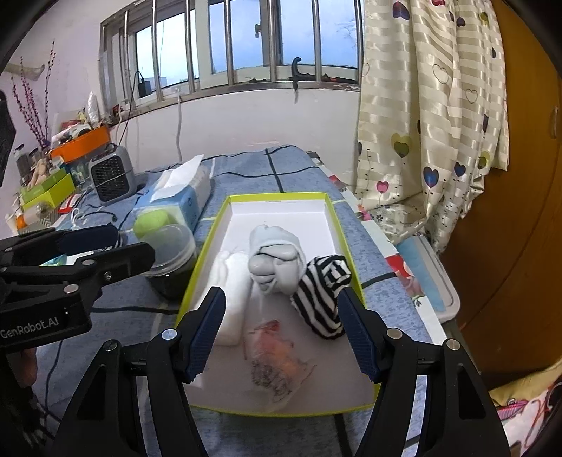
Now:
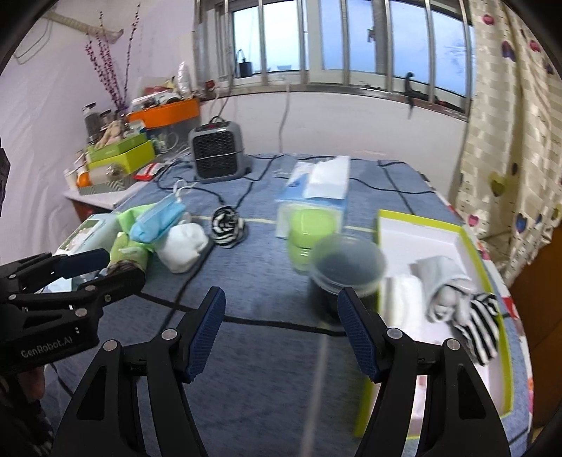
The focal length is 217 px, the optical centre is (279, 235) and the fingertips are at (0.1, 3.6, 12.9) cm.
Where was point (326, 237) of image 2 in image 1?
[152, 231]
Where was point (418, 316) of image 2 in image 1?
[234, 289]
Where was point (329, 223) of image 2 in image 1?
[161, 219]
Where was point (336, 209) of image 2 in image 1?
[173, 206]
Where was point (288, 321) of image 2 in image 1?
[136, 305]
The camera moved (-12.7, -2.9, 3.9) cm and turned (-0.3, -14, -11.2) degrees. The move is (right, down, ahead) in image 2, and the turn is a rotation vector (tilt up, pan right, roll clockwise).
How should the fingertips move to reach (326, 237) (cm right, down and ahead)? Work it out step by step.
In image 1: (152, 231)
Lens distortion: too large to triangulate
Estimated depth ≈ 19.9 cm
Right of the camera = (x - centre x) * depth / focal length = (326 - 279) * 19.9 / 217 = 4.3 cm
Down from the camera = (y - centre y) * depth / focal length = (237 - 235) * 19.9 / 217 = 0.2 cm
From the fingertips = (right, down, depth) - fingertips = (4.3, 0.2, 19.9) - (0.1, 3.6, 12.9) = (4.2, -3.4, 7.0) cm
Between the fingers? no
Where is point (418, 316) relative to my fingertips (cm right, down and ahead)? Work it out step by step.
In image 1: (234, 289)
Lens distortion: too large to triangulate
Estimated depth ≈ 15.1 cm
Right of the camera ≈ 12.1 cm
Down from the camera ≈ 7.1 cm
From the fingertips = (right, down, depth) - fingertips = (12.1, 7.1, 15.1) - (0.1, 3.6, 12.9) = (12.0, 3.5, 2.2) cm
Between the fingers? no
